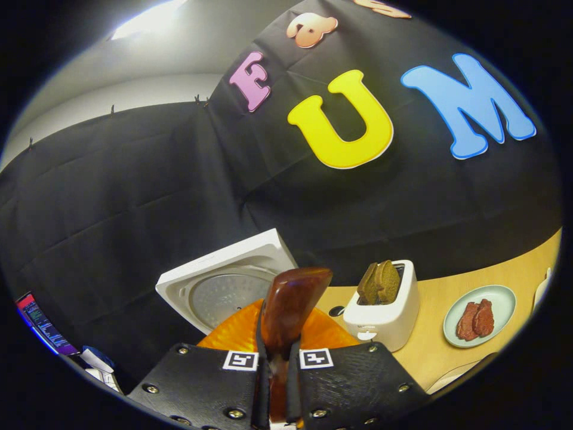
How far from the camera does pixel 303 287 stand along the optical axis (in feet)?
0.27

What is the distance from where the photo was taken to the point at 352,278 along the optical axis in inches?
25.47

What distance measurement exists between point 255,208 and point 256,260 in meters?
0.70

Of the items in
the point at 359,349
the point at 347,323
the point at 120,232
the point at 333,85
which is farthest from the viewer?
the point at 120,232

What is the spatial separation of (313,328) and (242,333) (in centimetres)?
4.3

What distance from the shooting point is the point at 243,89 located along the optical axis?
0.68 m

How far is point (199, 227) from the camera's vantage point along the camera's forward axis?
2.713 feet

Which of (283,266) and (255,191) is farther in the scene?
(255,191)

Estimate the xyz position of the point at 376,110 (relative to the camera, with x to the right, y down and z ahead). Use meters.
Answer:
(0.248, -0.321, 0.403)

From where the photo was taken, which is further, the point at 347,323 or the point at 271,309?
the point at 347,323

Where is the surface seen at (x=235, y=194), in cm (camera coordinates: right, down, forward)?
(-25.7, -11.6, 93.7)

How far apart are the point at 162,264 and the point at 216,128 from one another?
0.86 metres

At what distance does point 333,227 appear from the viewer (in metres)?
0.64

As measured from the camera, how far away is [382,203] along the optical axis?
501mm

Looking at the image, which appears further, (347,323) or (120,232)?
(120,232)

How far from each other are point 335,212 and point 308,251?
0.770 ft

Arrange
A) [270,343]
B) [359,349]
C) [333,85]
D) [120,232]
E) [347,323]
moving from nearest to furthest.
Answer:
[359,349], [270,343], [347,323], [333,85], [120,232]

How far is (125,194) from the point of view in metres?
0.65

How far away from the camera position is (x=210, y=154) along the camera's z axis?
0.93 metres

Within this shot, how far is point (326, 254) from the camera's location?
69.4 cm

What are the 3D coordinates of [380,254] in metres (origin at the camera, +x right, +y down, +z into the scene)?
(0.299, 0.140, 0.542)

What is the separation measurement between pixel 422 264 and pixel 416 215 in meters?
0.18

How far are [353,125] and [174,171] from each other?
0.83 m
